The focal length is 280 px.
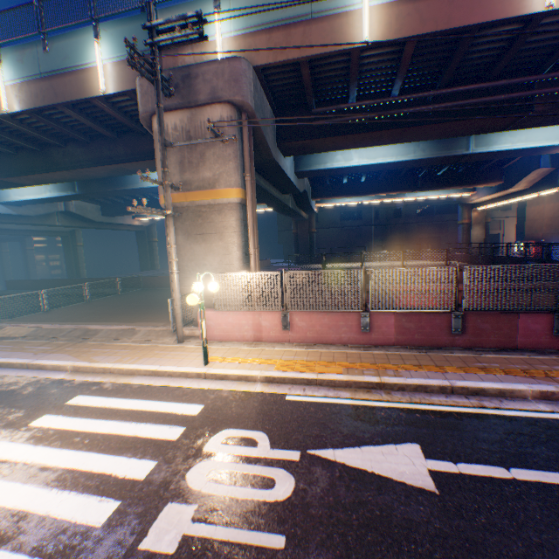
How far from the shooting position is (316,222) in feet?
168

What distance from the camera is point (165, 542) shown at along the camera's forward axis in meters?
3.12

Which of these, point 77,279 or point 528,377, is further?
point 77,279

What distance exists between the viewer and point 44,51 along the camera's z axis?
11430 millimetres

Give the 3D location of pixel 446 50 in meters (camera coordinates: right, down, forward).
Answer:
(5.94, -8.15, 9.93)

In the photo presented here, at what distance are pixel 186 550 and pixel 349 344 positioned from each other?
6.08 meters

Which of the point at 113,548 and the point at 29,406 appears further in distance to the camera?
the point at 29,406

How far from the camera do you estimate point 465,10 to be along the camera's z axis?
27.6ft

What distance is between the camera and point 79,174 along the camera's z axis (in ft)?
55.0

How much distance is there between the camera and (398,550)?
2.93m

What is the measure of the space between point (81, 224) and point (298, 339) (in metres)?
36.2

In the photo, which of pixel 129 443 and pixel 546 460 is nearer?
pixel 546 460

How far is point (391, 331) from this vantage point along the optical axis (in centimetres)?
792

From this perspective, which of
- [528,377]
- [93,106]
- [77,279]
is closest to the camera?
[528,377]

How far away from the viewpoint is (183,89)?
31.7 ft

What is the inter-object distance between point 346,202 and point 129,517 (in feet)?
113

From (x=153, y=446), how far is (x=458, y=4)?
13894mm

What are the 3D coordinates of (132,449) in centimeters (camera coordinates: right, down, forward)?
(-244, 281, 463)

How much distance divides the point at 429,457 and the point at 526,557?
1381 millimetres

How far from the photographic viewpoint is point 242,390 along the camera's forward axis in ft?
20.8

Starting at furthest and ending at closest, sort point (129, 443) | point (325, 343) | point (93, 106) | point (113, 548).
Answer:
point (93, 106)
point (325, 343)
point (129, 443)
point (113, 548)

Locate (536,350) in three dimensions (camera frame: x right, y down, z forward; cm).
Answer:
(656, 182, 713)

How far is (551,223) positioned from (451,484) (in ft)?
121
